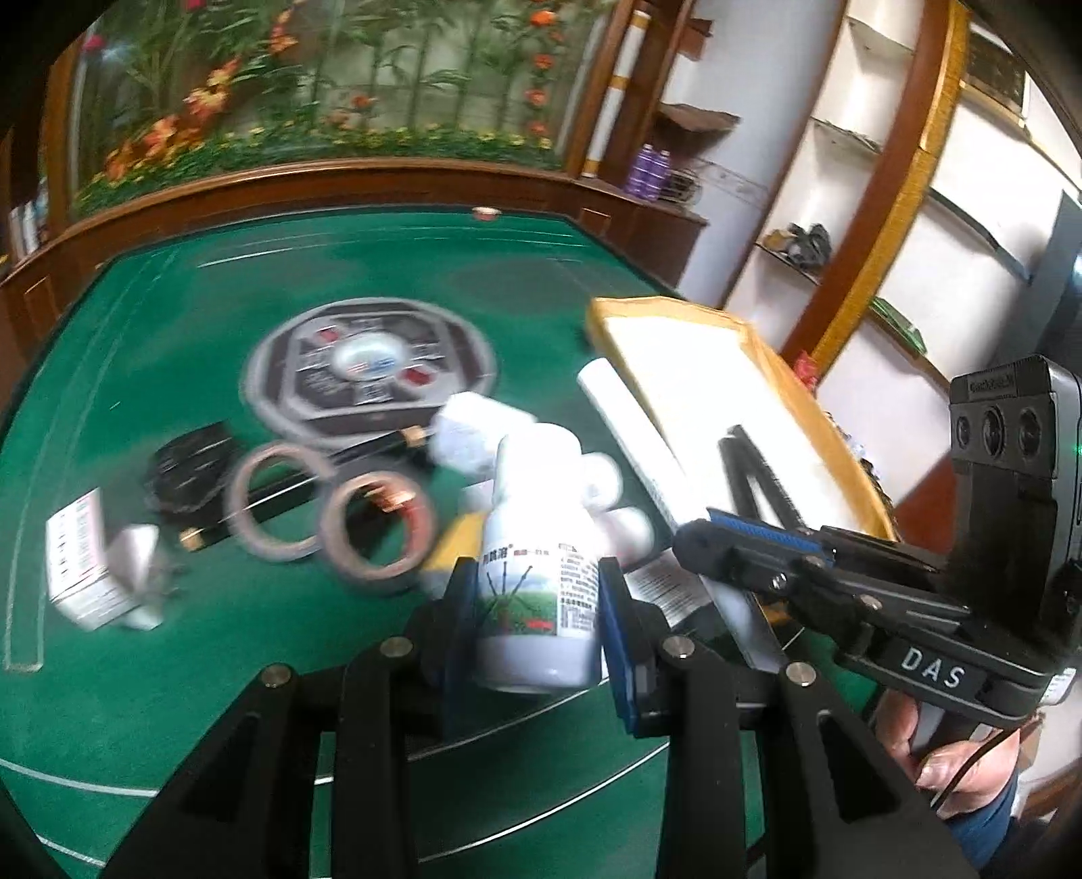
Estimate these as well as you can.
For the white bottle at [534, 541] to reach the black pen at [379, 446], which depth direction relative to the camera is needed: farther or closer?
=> farther
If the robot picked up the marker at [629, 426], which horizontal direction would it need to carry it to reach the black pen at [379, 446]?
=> left
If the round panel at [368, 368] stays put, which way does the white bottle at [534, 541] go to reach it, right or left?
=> left
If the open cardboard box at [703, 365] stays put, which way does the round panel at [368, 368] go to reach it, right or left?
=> right
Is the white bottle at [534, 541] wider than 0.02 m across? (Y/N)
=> Y.
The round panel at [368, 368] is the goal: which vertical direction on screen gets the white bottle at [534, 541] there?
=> up
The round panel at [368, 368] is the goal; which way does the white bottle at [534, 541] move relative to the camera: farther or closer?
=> farther
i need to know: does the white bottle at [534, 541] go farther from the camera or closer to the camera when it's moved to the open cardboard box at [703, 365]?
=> farther
